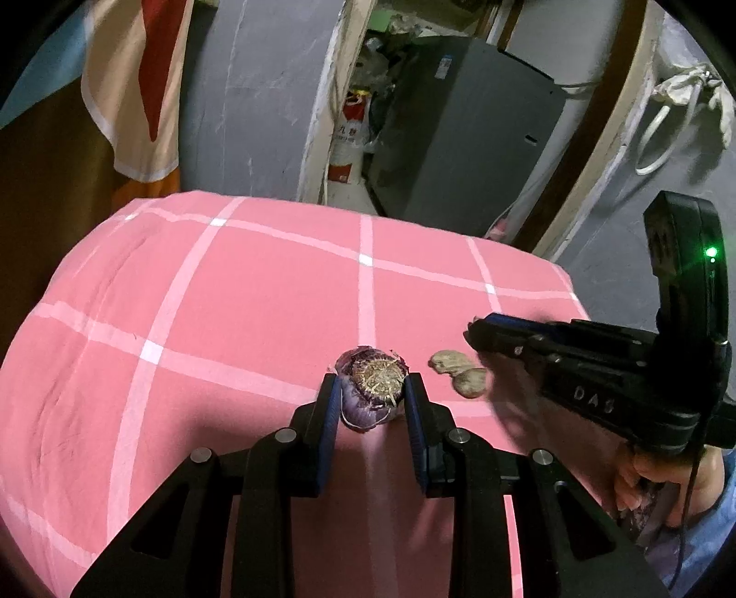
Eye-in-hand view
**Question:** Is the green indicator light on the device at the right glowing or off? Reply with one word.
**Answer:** Glowing

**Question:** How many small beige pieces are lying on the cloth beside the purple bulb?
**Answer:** Two pieces

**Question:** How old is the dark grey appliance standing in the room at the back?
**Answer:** The photo doesn't show how old it is, so I can't tell.

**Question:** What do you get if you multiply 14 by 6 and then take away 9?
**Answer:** You get 75, since 14 times 6 is 84 and 84 minus 9 is 75.

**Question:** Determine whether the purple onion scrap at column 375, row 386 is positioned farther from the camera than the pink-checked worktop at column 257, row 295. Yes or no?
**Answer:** No.

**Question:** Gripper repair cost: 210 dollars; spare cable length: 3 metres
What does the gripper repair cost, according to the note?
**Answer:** 210 dollars

